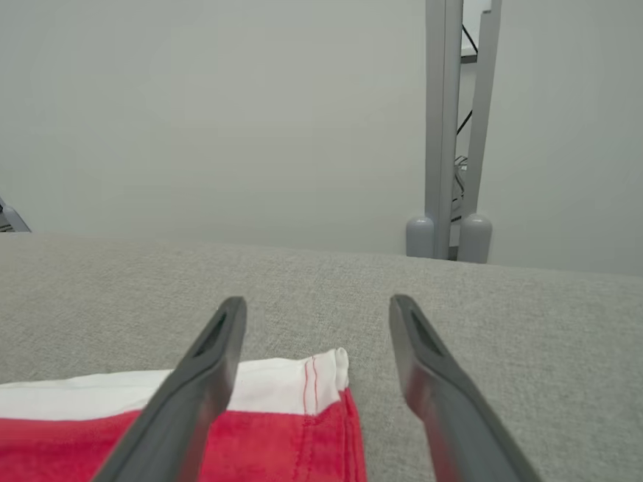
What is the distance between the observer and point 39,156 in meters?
0.757

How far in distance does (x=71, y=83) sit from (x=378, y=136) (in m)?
0.526

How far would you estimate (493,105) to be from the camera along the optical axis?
419 millimetres

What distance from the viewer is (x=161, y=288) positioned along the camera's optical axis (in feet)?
0.801

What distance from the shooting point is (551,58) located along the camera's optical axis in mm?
377

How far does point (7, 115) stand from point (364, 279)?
0.841 m

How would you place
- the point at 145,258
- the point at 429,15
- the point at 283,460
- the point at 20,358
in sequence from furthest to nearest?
the point at 429,15 → the point at 145,258 → the point at 20,358 → the point at 283,460

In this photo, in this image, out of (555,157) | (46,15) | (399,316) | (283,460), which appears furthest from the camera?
(46,15)

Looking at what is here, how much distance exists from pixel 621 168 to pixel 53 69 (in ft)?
2.708

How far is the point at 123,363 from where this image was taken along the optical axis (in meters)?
0.184

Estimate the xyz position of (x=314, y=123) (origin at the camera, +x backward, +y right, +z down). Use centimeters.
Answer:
(-49.7, -1.0, -15.4)

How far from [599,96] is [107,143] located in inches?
28.57

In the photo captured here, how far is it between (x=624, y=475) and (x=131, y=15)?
0.654m

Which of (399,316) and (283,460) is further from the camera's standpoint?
(283,460)

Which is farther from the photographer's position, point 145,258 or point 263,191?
point 263,191

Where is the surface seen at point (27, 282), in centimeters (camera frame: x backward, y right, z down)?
(-28.5, -24.0, 3.3)

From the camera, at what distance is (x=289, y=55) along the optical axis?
460 millimetres

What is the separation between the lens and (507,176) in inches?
17.96

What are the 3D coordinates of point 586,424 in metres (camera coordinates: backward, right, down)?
(-0.125, 0.095, 0.066)

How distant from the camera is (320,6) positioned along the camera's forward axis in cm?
41.8

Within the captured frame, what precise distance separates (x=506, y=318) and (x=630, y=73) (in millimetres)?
335

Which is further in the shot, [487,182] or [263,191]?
[263,191]

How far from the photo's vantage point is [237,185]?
1.987 ft
